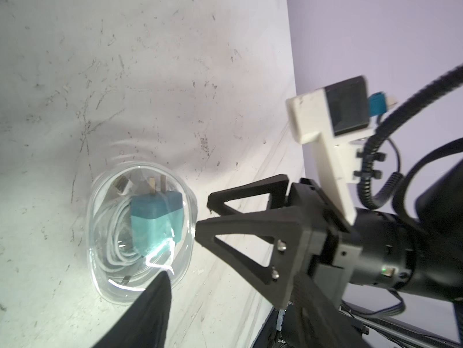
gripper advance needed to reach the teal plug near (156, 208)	71 mm
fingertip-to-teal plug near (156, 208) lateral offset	66 mm to the left
